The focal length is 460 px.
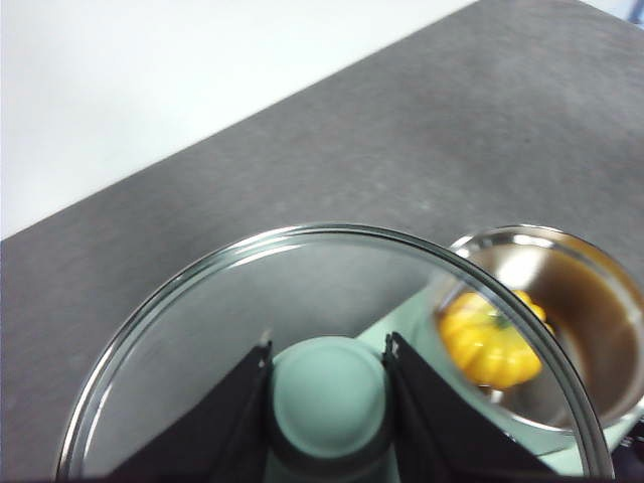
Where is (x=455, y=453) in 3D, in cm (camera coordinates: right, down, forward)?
(2.0, 3.3, 7.2)

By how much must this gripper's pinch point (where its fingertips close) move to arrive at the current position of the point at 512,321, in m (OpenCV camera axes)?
(0.061, -0.003, 0.033)

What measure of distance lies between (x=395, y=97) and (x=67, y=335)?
526 millimetres

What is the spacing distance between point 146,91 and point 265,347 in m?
0.512

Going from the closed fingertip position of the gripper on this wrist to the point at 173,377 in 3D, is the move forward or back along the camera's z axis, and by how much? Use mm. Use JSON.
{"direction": "forward", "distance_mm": 26}

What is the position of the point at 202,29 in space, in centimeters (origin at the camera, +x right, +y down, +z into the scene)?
(-14.8, -24.8, 53.6)

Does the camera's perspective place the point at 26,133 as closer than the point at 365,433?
No

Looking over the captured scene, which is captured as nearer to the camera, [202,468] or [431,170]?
[202,468]

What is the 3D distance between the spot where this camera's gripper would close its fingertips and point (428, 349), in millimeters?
242

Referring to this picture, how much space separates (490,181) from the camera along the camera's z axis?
0.584 meters

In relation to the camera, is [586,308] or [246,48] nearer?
[586,308]

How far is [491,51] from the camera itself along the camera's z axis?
74.4 cm

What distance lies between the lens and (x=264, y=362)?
0.106 m

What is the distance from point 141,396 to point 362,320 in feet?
1.161

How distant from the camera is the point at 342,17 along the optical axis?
0.667m

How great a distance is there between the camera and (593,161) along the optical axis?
23.67 inches

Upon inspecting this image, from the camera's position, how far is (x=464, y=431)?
0.077m

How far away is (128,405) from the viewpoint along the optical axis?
0.142m

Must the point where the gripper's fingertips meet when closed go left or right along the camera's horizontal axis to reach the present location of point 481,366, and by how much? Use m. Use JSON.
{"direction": "right", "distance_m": 0.108}

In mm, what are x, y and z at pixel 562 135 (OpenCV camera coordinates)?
(320, -146, 630)

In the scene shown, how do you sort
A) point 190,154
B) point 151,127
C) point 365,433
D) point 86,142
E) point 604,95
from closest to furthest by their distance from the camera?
point 365,433 → point 86,142 → point 151,127 → point 190,154 → point 604,95

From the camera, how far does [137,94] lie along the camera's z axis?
534mm

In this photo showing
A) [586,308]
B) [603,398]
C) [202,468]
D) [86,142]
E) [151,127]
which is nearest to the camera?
[202,468]

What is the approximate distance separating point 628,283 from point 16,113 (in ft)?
1.882

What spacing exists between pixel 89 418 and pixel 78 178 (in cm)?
49.6

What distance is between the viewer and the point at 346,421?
97 mm

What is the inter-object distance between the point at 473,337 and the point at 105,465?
262 mm
